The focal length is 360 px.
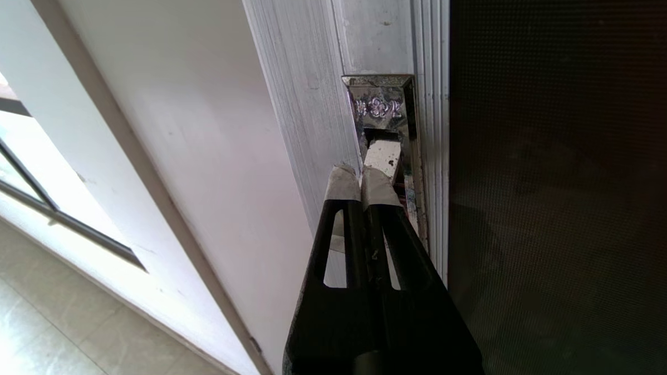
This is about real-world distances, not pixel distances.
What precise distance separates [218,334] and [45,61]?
1.018m

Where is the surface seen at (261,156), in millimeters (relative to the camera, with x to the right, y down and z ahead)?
(-118, -51, 590)

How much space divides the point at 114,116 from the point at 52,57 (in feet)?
0.509

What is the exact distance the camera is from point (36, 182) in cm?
183.2

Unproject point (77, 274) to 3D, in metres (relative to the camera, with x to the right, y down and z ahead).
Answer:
(-1.639, 0.555, 2.245)

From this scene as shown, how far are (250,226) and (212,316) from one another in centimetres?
63.0

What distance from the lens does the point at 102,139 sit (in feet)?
2.754

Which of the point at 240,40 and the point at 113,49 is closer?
the point at 240,40

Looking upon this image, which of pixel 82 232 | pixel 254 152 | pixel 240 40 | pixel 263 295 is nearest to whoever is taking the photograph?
pixel 240 40

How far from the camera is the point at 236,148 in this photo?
61.7 centimetres

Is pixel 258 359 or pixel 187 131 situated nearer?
pixel 187 131

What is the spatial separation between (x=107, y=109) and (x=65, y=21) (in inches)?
6.92

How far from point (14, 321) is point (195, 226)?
2.050 m

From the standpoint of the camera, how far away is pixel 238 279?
97.9 centimetres

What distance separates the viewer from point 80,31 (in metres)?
0.675

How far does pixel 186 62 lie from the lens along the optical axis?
554 millimetres

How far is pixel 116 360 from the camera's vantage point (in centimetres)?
178.7

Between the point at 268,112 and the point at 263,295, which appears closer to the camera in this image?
the point at 268,112

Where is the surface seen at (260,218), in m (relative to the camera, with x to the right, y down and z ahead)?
(-0.146, 0.064, 0.714)

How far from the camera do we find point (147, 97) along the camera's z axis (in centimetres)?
68.5

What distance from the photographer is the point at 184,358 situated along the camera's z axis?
1.731 meters

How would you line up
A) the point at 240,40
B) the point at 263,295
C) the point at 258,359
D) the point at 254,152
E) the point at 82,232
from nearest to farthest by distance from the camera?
the point at 240,40
the point at 254,152
the point at 263,295
the point at 258,359
the point at 82,232

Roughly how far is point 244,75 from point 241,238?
426 millimetres
